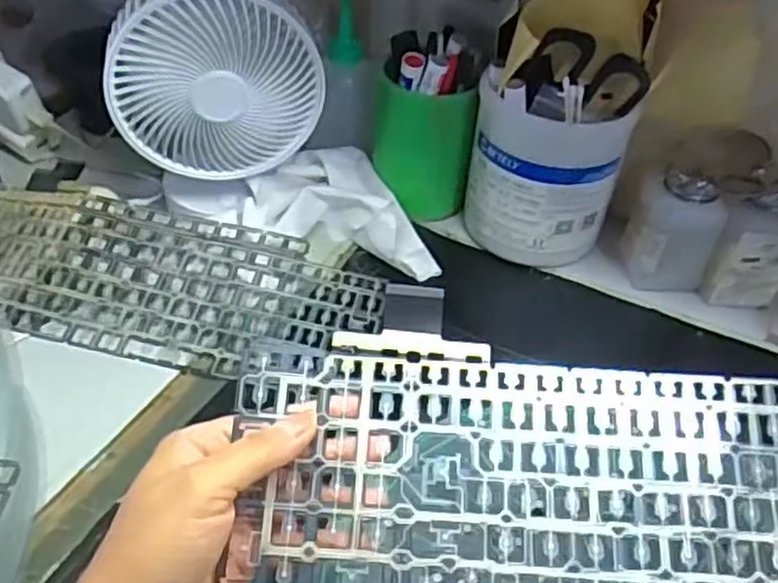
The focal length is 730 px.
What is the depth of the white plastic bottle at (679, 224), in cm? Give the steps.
Endpoints: (673, 172), (673, 291)
Physical size ≈ 9.1 cm
Size in pixels = 291 - 172 = 119 px
Distance from the camera = focal length · physical size / size in pixels = 730 · 9.1 / 119 = 55.8 cm
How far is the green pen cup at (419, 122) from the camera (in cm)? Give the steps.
Endpoints: (446, 26), (423, 220)
Physical size ≈ 16.0 cm
Size in pixels = √((446 - 423)² + (220 - 26)²) = 195 px
Distance from the camera = focal length · physical size / size in pixels = 730 · 16.0 / 195 = 59.9 cm
